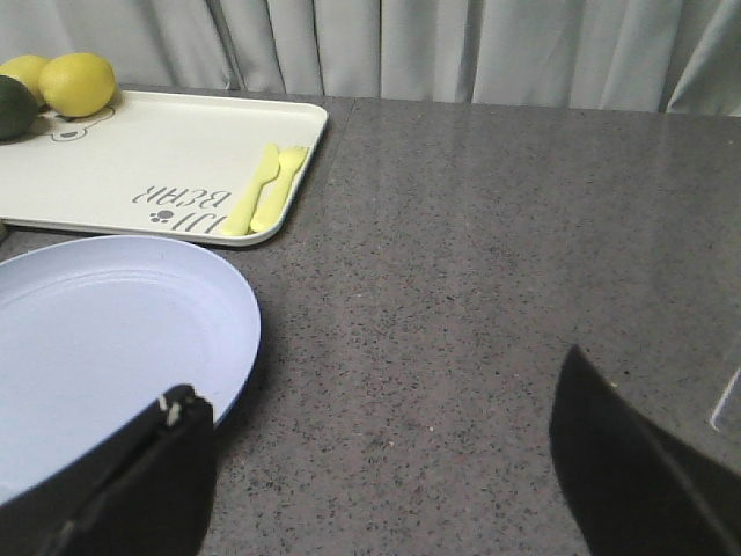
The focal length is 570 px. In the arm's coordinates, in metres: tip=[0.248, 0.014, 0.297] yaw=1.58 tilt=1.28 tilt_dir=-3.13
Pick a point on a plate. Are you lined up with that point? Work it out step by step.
Plate: at (114, 319)
Going straight down, the gripper lands: below the image
Error right in the image ≈ -0.185 m
Error up in the image ≈ 0.221 m
Image right, in the arm's axes = (cos(yaw), sin(yaw)) = (cos(1.58), sin(1.58)) = (-0.009, 1.000)
Image up, in the arm's axes = (-sin(yaw), cos(yaw)) = (-1.000, -0.009)
Move = error right × image right + error up × image up = -0.185 × (-0.009, 1.000) + 0.221 × (-1.000, -0.009) = (-0.219, -0.187) m
Goal = tip + move = (0.248, 0.014) + (-0.219, -0.187) = (0.029, -0.173) m
Distance to move = √((-0.219)² + (-0.187)²) = 0.288 m
Lined up (within 0.02 m)? 0.288 ≥ 0.02, so no
